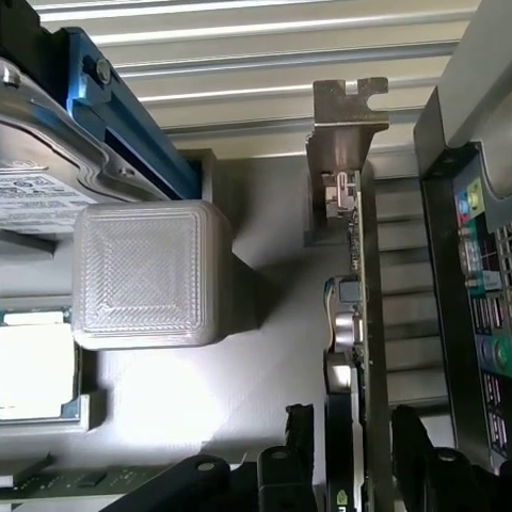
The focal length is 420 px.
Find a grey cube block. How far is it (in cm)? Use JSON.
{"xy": [144, 271], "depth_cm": 8.0}
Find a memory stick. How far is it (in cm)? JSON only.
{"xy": [74, 479], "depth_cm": 19.7}
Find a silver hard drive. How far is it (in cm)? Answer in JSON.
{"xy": [20, 160], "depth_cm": 11.0}
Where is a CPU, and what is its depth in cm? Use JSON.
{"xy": [27, 368], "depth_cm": 19.8}
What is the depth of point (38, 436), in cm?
20.5
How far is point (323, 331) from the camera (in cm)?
21.8
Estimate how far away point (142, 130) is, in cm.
13.1
